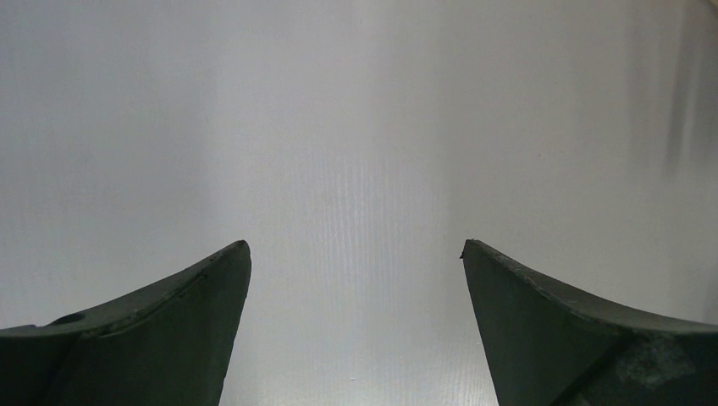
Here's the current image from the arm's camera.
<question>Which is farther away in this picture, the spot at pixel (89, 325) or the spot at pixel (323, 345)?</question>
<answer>the spot at pixel (323, 345)</answer>
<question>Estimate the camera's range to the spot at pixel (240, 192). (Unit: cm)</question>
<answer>21.5 centimeters</answer>
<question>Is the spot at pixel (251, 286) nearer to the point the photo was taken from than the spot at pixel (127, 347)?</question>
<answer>nope</answer>
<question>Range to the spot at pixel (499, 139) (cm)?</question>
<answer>28.0 centimeters</answer>
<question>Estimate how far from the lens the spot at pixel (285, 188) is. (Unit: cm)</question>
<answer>22.4 centimeters</answer>
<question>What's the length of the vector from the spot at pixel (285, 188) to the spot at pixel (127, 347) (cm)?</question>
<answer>15.8 centimeters</answer>
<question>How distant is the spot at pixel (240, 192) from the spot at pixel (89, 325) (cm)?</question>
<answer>15.2 centimeters</answer>
